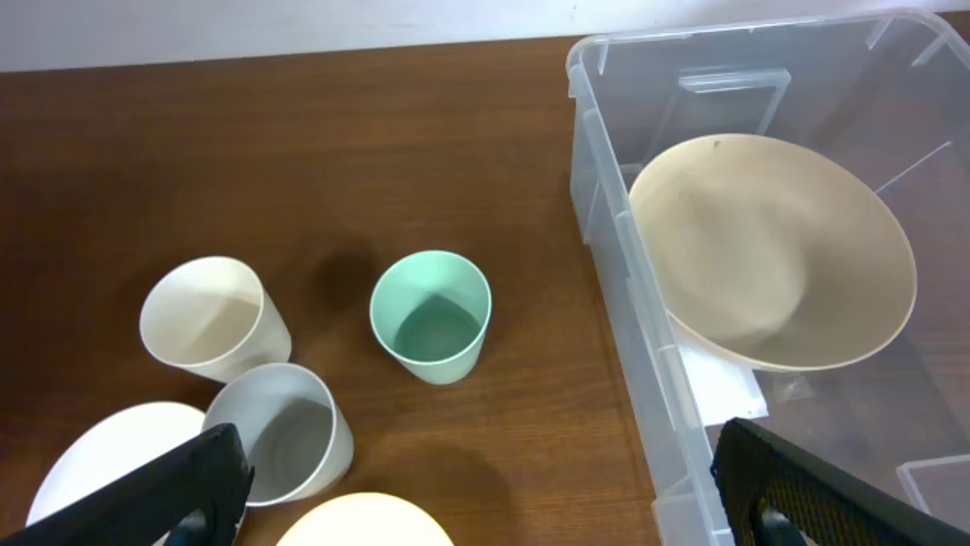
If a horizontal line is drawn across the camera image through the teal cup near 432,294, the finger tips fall below it.
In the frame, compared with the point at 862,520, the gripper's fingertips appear higher.
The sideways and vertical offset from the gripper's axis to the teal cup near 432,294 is 39 mm left and 104 mm down.
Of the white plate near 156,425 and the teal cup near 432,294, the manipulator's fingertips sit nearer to the teal cup.
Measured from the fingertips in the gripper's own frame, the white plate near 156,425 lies 220 mm left, 162 mm down and 177 mm forward.
